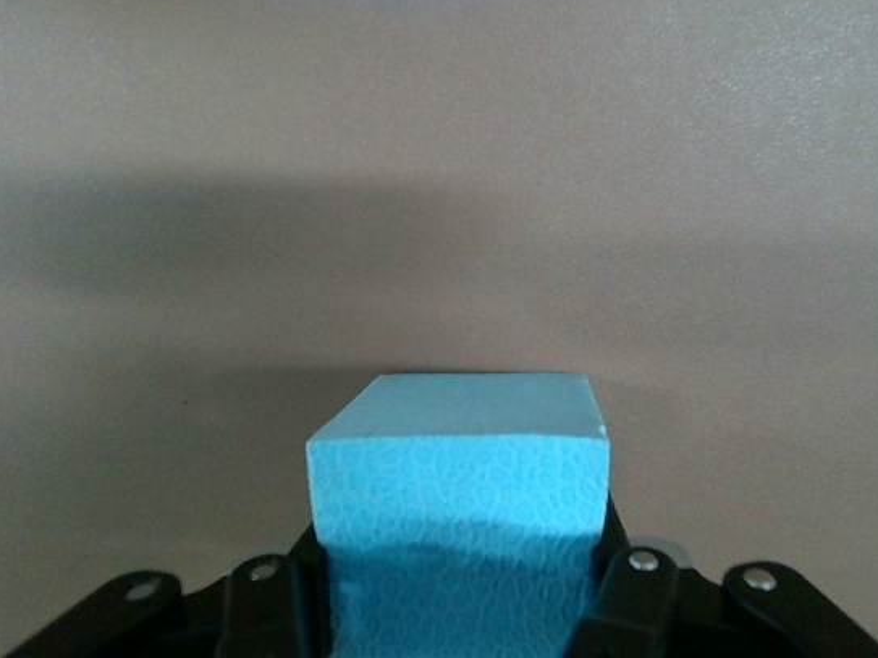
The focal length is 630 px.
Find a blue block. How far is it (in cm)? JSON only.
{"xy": [458, 487], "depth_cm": 11.9}
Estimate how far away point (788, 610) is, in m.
0.098
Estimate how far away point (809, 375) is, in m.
0.177
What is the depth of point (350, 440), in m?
0.117
